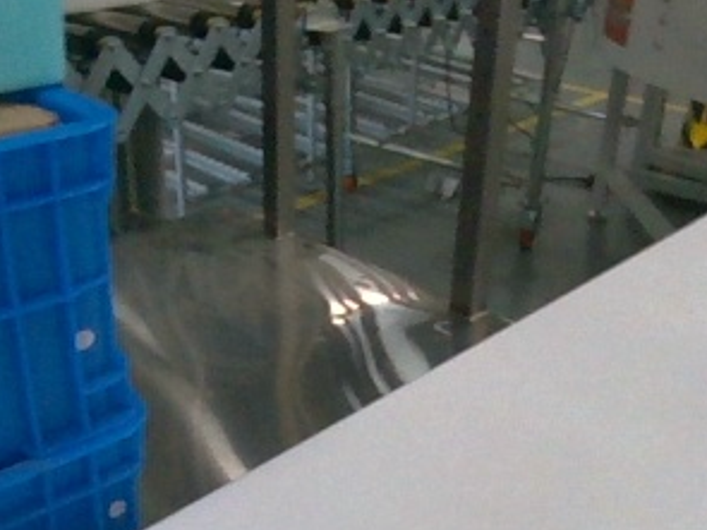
How much distance separates the camera from pixel (x=509, y=87)? Reply in plain English. -> Pixel (x=509, y=87) appears at a camera distance of 1.21 m.
How much distance separates the camera from pixel (x=482, y=125)? Reply in plain English. -> Pixel (x=482, y=125) appears at a camera distance of 1.22 m.
How much distance separates the camera from pixel (x=272, y=80)? Reply in plain English. -> Pixel (x=272, y=80) appears at a camera distance of 1.47 m.
How much distance separates the camera from pixel (x=590, y=480)? Reply in plain English. -> Pixel (x=590, y=480) appears at a camera distance of 0.55 m.
How much distance separates the camera from pixel (x=283, y=519)? Reply in plain English. -> Pixel (x=283, y=519) appears at a camera distance of 0.50 m.
How much distance separates the camera from pixel (x=15, y=147)? Reply in plain English. -> Pixel (x=15, y=147) appears at a camera distance of 0.41 m.
dist pixel (x=509, y=87) to pixel (x=272, y=80)? Reply in plain English. -> Between pixel (x=509, y=87) and pixel (x=272, y=80), the distance is 0.41 m.
